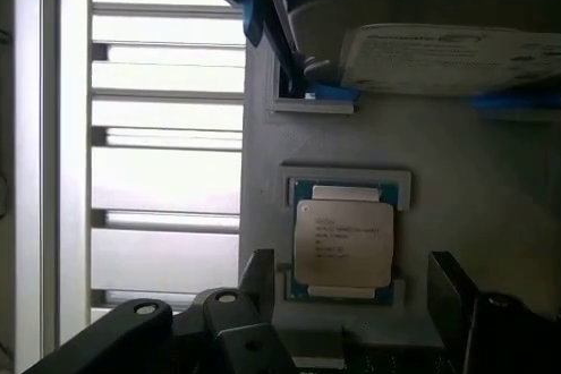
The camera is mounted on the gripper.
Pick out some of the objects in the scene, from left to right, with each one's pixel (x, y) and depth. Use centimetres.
1. gray plastic corner holder: [275, 102]; 16.4 cm
2. gray plastic corner holder: [283, 275]; 20.0 cm
3. gray plastic corner holder: [289, 175]; 19.6 cm

